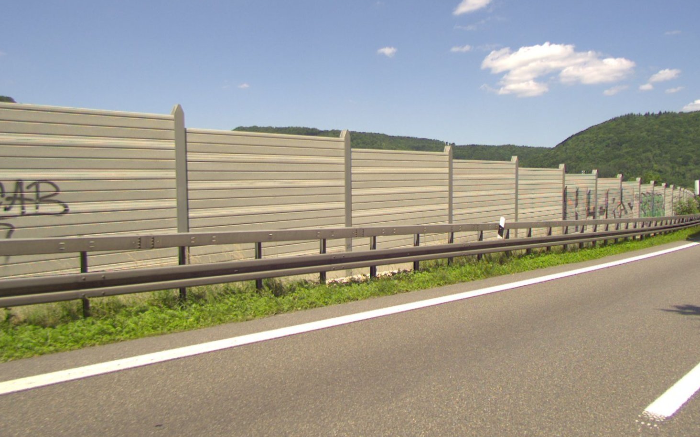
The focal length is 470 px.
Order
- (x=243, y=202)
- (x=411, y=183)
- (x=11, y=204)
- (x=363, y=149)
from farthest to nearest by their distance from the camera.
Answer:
1. (x=411, y=183)
2. (x=363, y=149)
3. (x=243, y=202)
4. (x=11, y=204)

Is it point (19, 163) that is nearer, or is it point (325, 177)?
point (19, 163)

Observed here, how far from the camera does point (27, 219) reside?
697 centimetres

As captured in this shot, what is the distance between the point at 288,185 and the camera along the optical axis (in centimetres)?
1000

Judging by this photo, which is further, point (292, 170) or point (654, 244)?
point (654, 244)

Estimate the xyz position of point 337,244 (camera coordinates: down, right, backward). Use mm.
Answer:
(571, -306, -10977)

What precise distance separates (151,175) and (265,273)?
104 inches

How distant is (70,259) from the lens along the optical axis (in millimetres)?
7360

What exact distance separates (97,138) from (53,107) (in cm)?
72

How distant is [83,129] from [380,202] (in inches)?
266

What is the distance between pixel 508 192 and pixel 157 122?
38.9 feet

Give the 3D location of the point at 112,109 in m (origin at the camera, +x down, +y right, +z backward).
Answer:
(-1.71, -3.86, -7.62)

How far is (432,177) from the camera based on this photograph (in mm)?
13202

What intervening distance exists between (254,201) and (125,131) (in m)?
2.69

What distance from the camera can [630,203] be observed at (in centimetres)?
2600

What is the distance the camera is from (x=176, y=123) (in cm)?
830

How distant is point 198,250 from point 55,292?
3170mm

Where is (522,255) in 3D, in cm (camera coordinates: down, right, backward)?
(100, 476, -1320)

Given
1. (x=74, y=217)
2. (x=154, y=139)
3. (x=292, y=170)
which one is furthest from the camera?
(x=292, y=170)

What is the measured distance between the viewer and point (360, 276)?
385 inches

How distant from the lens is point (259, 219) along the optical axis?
31.5 ft

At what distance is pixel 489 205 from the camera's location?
15249mm

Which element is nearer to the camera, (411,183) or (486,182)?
(411,183)
